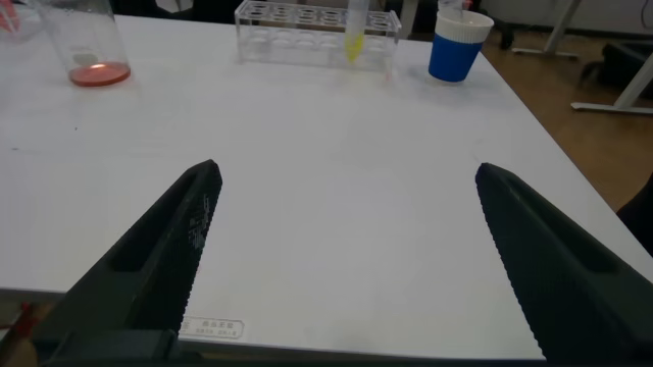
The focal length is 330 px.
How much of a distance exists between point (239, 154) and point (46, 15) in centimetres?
26.8

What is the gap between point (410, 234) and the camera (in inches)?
11.43

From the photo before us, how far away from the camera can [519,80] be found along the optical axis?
230.5cm

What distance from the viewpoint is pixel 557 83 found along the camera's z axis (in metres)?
2.309

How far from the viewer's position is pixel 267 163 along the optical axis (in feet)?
1.129

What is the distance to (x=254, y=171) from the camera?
335 millimetres

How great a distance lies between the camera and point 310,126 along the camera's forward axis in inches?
15.67

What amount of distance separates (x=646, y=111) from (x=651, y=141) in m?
0.328

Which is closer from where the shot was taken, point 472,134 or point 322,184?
point 322,184

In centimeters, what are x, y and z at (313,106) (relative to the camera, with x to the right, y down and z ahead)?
(-1.3, -10.6, 43.4)

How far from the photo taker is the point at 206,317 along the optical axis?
224 mm

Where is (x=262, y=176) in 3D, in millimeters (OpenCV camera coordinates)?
(-61, -10, 329)

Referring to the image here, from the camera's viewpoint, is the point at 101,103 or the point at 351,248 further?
the point at 101,103

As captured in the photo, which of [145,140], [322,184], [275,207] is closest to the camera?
[275,207]

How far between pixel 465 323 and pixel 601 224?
0.194 meters

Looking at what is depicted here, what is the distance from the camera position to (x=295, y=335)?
22.0 centimetres

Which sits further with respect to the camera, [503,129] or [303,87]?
[303,87]

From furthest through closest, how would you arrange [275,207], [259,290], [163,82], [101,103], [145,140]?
[163,82], [101,103], [145,140], [275,207], [259,290]

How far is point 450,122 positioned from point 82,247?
0.413 m

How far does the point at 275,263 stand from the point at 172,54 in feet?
1.379

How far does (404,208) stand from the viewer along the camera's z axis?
31.3 centimetres

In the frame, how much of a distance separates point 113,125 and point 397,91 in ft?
1.207

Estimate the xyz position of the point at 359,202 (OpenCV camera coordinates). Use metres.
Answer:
(0.034, 0.014, 0.315)
